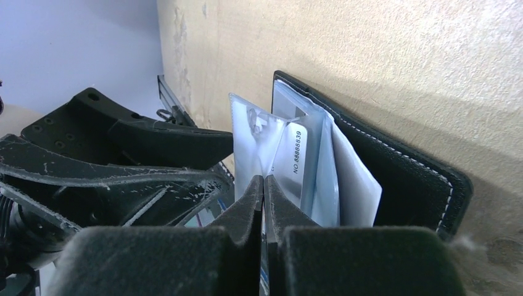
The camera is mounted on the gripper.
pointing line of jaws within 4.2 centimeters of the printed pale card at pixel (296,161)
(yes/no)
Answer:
Yes.
